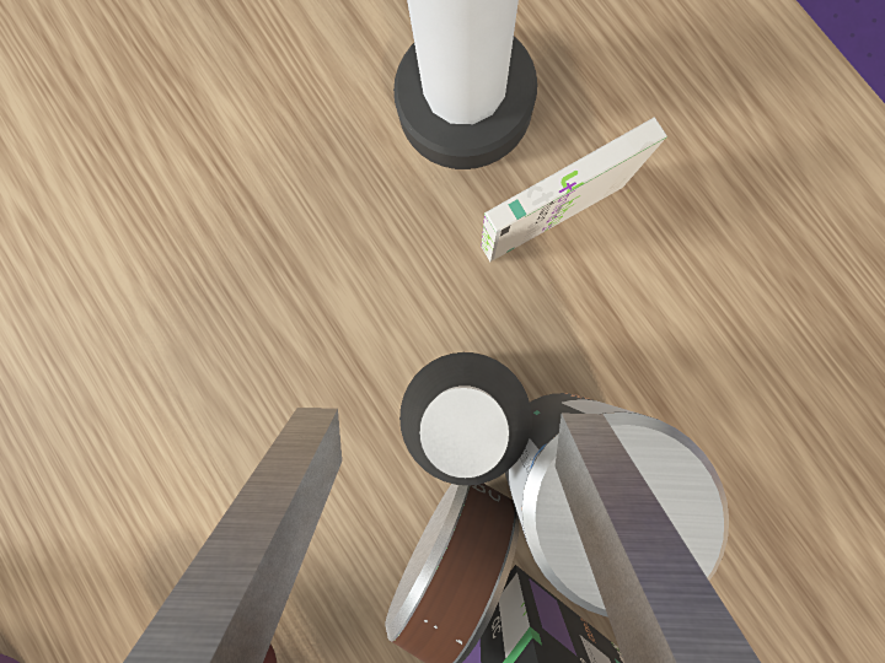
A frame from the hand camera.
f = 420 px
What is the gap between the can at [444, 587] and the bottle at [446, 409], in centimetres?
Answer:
~0.8 cm
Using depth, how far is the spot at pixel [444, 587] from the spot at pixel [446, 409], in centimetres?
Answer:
~8.8 cm
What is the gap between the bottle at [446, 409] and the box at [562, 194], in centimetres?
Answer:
~6.1 cm
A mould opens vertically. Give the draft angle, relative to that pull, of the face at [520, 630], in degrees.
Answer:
~0 deg
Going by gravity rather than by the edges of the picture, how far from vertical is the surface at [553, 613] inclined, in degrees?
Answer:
~0 deg
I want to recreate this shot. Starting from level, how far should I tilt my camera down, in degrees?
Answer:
~84 deg
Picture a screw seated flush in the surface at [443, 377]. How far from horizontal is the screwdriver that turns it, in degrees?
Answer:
~32 deg
